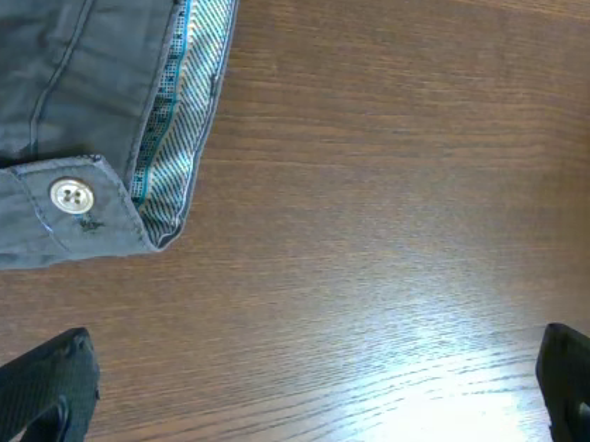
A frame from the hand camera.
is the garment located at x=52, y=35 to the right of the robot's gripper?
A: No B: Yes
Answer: A: No
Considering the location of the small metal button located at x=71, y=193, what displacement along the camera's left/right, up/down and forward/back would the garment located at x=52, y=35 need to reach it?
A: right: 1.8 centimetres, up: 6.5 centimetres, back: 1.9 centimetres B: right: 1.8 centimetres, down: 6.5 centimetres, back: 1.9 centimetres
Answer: B: right: 1.8 centimetres, down: 6.5 centimetres, back: 1.9 centimetres
